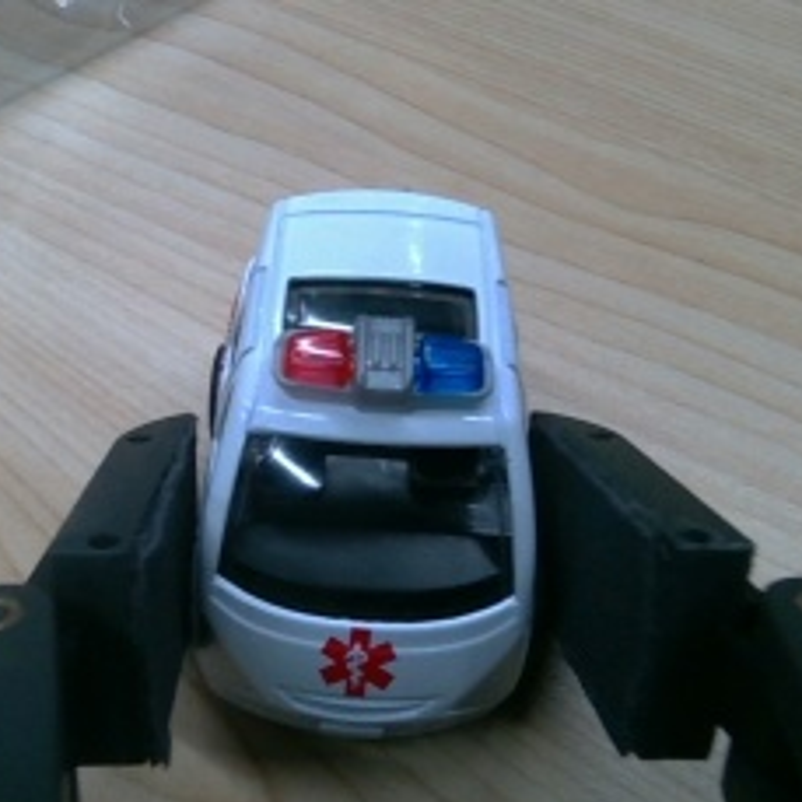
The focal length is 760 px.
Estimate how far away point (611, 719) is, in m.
0.074
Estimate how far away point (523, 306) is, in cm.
13.6
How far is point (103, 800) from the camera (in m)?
0.095
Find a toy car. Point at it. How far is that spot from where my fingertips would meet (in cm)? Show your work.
Where the fingertips would meet: at (356, 464), depth ~ 11.2 cm
Toy car: at (365, 516), depth ~ 7.9 cm
Forward = object depth - fingertip depth = 7.9 - 11.2 = -3.3 cm
Right of the fingertips ~ -0.2 cm
Down from the fingertips ~ 0.4 cm
Distance = sqrt(forward**2 + right**2 + down**2) = sqrt((-3.3)**2 + (-0.2)**2 + 0.4**2) = 3.3 cm
